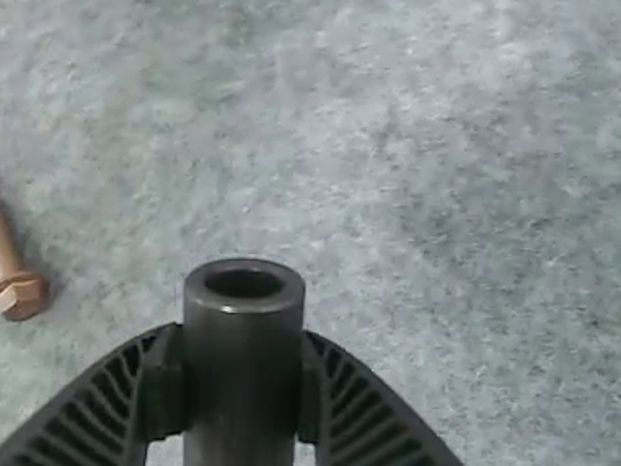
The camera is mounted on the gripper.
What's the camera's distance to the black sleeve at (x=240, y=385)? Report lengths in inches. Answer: ~4.1 inches
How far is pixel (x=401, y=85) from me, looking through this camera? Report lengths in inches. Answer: ~9.2 inches
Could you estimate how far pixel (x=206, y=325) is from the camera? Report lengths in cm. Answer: ~10.2 centimetres
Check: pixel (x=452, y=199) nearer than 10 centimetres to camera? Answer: No
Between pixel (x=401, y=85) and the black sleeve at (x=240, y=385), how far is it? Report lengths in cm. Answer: ~15.2 centimetres
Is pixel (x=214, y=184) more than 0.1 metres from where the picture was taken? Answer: Yes
